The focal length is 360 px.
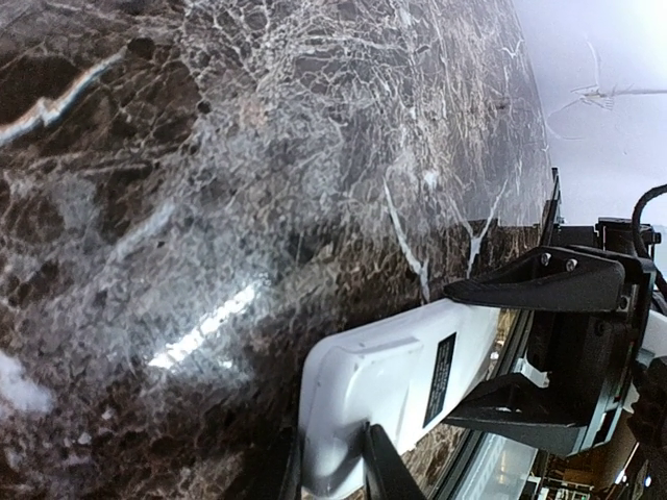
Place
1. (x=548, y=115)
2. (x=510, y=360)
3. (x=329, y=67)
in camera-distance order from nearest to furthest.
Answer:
1. (x=329, y=67)
2. (x=510, y=360)
3. (x=548, y=115)

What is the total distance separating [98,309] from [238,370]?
0.124ft

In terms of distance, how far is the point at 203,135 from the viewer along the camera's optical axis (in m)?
0.076

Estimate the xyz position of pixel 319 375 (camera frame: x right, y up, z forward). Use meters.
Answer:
(-0.001, -0.030, 0.084)

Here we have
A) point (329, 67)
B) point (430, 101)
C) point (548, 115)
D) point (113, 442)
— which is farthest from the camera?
point (548, 115)

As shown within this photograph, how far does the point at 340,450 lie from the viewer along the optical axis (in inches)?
3.31

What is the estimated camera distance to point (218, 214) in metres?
0.079

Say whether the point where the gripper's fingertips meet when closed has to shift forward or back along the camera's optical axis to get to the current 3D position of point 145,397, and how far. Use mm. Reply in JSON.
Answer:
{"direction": "back", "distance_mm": 26}

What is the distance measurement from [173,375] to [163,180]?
0.139ft

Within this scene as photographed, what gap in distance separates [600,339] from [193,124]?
0.180m

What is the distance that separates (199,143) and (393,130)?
0.083 m

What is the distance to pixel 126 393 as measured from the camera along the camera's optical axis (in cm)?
6.3

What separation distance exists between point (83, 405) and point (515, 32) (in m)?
0.528

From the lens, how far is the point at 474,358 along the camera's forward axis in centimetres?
15.3

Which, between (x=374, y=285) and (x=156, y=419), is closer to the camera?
(x=156, y=419)

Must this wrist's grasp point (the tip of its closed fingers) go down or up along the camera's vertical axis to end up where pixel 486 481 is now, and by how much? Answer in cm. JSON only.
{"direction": "down", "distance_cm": 16.6}

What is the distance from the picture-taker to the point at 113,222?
62 mm

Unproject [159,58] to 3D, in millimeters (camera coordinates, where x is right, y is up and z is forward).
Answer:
(-36, 43, 66)

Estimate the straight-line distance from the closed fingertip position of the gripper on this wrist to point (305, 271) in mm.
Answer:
50

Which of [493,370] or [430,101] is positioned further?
[493,370]

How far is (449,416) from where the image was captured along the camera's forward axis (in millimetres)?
147

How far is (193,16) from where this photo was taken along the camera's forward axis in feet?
0.229

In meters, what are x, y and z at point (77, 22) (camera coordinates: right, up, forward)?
(-0.051, 0.047, 0.051)

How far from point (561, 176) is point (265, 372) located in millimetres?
654

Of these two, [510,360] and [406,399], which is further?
[510,360]

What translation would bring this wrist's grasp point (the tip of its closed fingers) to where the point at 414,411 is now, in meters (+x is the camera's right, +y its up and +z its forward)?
(0.028, -0.001, 0.020)

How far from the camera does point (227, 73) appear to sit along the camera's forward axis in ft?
0.259
